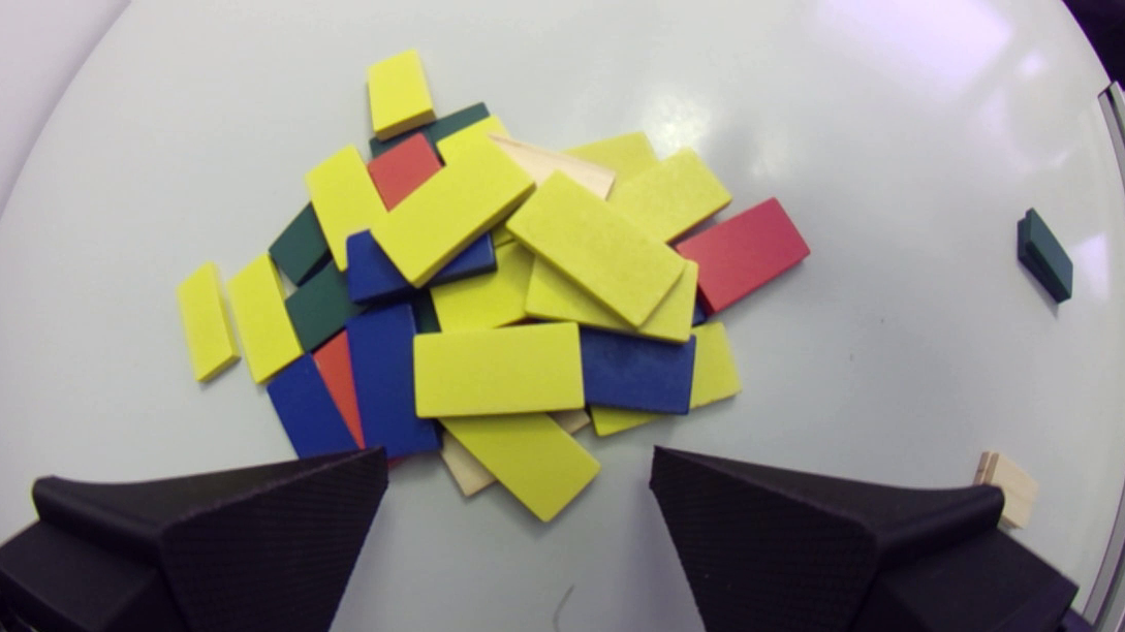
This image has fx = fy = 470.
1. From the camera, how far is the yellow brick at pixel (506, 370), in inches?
The yellow brick at pixel (506, 370) sits about 4.5 in away.
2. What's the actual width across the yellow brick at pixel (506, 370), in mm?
Around 21 mm across.
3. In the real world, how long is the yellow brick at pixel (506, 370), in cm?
My estimate is 4.2 cm.
